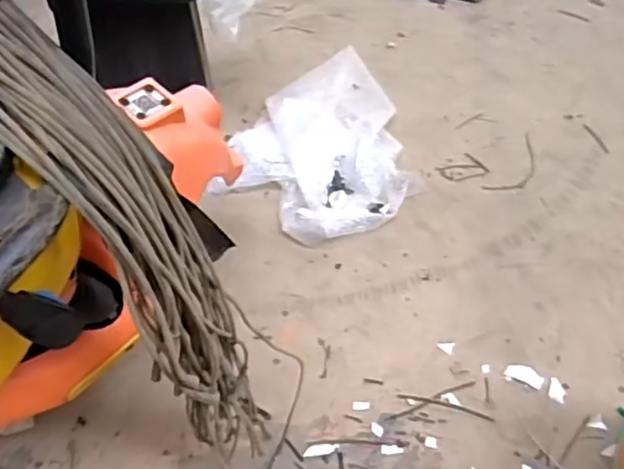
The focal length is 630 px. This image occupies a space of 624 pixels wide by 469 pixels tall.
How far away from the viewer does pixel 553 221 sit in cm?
106.5

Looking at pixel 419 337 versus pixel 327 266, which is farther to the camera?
pixel 327 266

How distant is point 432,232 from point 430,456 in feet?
1.265

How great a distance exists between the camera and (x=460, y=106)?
1301mm

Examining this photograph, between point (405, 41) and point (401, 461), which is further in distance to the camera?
point (405, 41)

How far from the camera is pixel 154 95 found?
0.703 m

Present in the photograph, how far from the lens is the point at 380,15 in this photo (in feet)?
5.056

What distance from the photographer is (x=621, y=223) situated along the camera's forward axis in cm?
105.0

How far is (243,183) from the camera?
45.34 inches

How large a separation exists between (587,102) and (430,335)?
2.243ft

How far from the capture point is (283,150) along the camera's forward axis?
1165mm

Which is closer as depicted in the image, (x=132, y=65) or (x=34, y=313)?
(x=34, y=313)

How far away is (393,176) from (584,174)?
1.160 feet

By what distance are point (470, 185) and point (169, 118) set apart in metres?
0.623

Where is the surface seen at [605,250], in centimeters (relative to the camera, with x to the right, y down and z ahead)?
(48.7, 2.6, 102.3)

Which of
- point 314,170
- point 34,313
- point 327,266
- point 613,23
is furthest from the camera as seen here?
point 613,23

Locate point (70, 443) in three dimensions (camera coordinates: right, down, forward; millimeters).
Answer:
(-317, 274, 850)

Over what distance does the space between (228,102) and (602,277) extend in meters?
0.805

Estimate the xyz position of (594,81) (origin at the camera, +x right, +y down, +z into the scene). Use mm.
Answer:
(610, -329, 1327)

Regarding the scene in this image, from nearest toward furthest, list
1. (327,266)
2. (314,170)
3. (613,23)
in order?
(327,266), (314,170), (613,23)

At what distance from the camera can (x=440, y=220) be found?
1.072m

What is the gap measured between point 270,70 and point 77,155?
1085 millimetres

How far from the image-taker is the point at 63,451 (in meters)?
0.844
